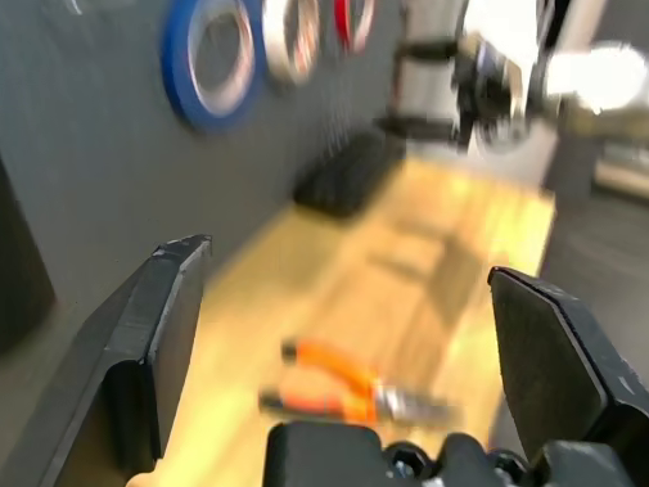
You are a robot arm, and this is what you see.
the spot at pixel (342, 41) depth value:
22.2 inches.
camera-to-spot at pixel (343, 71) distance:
23.0 inches.
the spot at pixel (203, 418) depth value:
16.2 inches.
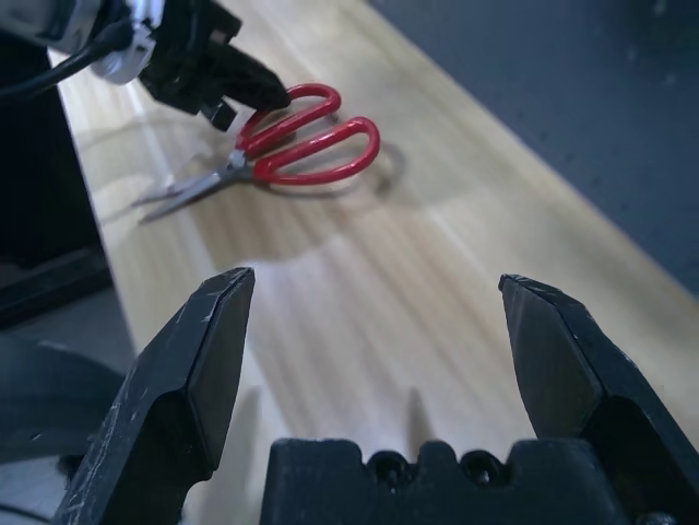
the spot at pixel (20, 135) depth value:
28.3 inches.
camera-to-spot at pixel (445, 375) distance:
8.7 inches.
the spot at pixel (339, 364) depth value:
8.8 inches.
